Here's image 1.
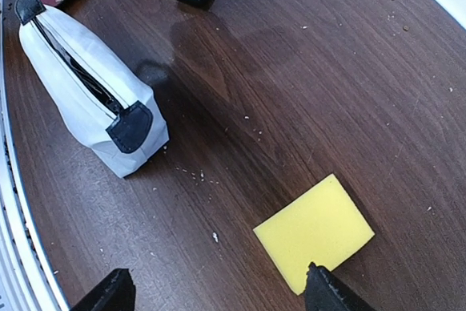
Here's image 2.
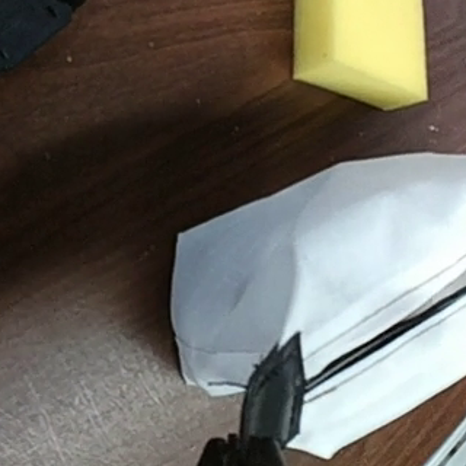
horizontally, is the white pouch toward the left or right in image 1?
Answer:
left
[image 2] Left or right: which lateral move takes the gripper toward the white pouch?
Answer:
right
